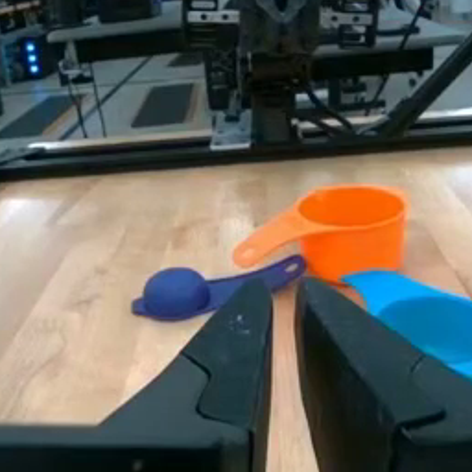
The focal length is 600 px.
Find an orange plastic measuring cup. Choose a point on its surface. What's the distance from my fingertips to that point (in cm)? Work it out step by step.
Where the fingertips would meet: pixel (279, 315), depth: about 11.0 cm
Orange plastic measuring cup: pixel (343, 244), depth: about 43.0 cm
Forward = object depth - fingertip depth = 43.0 - 11.0 = 32.0 cm
Right of the fingertips: about 7.6 cm
Down from the fingertips: about 0.5 cm
Total distance = sqrt(forward^2 + right^2 + down^2) = sqrt(32.0^2 + 7.6^2 + 0.5^2) = 32.9 cm
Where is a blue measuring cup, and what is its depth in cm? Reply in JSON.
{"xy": [450, 325], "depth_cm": 34.8}
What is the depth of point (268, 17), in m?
0.519
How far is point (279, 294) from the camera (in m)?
0.450
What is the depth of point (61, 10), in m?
1.170
